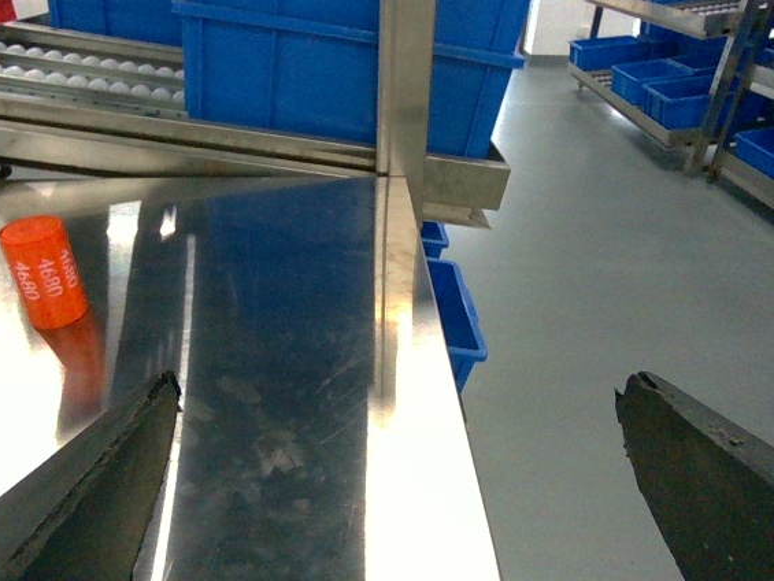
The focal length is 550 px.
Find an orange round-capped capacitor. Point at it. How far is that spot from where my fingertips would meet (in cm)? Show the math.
Where the fingertips would meet: at (394, 388), depth ≈ 10.1 cm
Orange round-capped capacitor: at (36, 245), depth ≈ 41.1 cm
Ahead = object depth − fingertip depth = 41.1 − 10.1 = 31.0 cm
Right of the fingertips ≈ -24.1 cm
Down from the fingertips ≈ -3.6 cm
Straight-line distance = √(ahead² + right² + down²) = √(31.0² + (-24.1)² + (-3.6)²) = 39.4 cm
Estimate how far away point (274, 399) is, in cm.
38.1
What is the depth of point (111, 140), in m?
0.749
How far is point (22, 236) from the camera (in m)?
0.415
